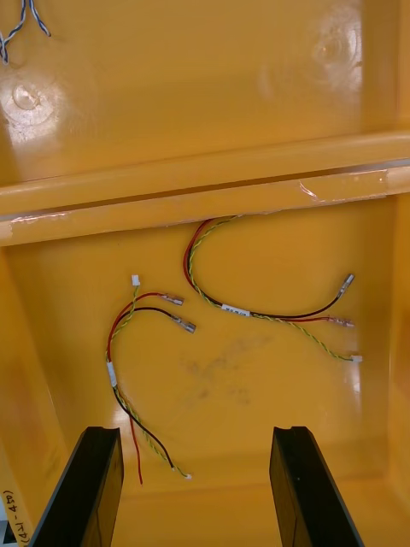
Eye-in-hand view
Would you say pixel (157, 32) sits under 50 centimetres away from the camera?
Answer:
Yes
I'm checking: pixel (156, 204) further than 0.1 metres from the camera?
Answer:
Yes
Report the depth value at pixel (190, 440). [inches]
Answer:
Roughly 12.3 inches.
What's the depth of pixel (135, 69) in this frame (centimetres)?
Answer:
It's about 22.3 centimetres away.
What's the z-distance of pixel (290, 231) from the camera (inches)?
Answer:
I'd say 10.1 inches.
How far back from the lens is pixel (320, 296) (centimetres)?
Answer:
27.1 centimetres from the camera.
